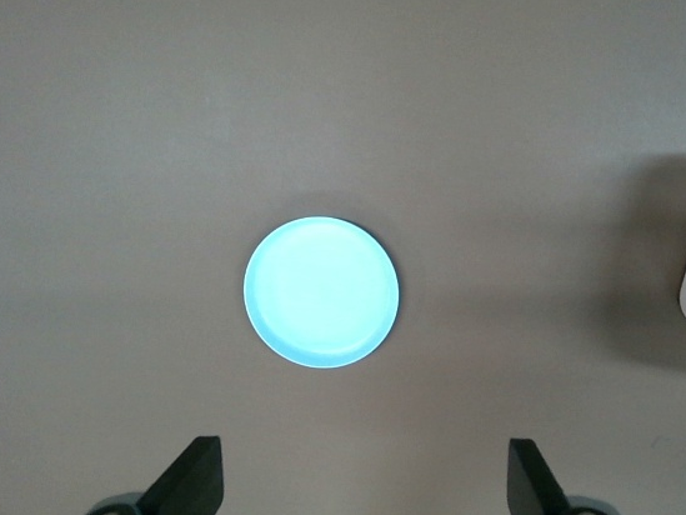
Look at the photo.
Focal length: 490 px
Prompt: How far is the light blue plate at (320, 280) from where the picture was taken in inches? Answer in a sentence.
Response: Seen from the camera, the light blue plate at (320, 280) lies at a depth of 23in.

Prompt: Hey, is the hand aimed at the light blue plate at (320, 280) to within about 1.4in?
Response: nope

